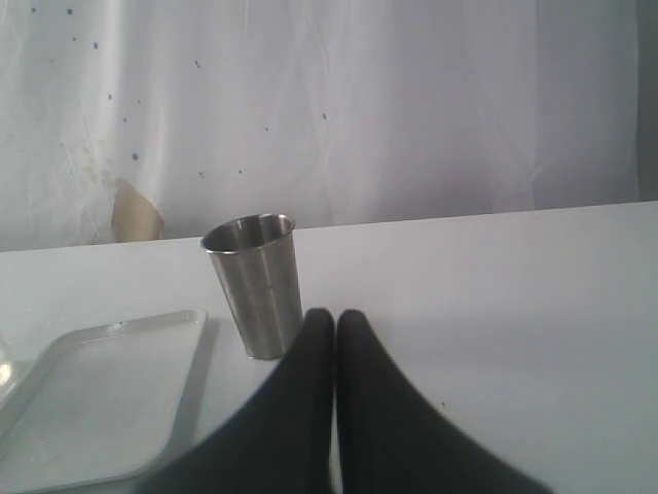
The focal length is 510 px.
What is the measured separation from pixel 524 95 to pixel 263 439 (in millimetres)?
640

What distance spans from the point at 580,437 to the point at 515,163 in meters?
0.430

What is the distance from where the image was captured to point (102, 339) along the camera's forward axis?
52.3cm

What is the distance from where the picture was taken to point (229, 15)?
690 millimetres

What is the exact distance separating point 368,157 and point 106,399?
1.436ft

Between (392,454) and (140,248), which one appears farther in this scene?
(140,248)

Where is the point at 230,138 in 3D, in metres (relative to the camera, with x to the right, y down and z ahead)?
(-0.144, -0.130, 0.750)

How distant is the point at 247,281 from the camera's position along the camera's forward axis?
39.8 cm

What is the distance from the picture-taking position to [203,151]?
30.36 inches

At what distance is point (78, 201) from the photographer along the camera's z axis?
868mm

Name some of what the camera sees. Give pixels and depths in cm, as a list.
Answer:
- tumbler (257, 283): 40.0 cm
- tray (102, 401): 41.4 cm

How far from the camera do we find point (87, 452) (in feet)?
1.177

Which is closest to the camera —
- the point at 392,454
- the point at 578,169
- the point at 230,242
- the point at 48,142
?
the point at 392,454

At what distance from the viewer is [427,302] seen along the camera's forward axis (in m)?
0.463

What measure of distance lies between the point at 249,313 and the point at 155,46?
49.6 cm

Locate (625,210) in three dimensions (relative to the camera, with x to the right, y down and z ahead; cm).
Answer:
(33.9, -1.8, 58.4)

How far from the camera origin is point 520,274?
48.3 centimetres

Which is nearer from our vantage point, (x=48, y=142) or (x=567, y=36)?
(x=567, y=36)
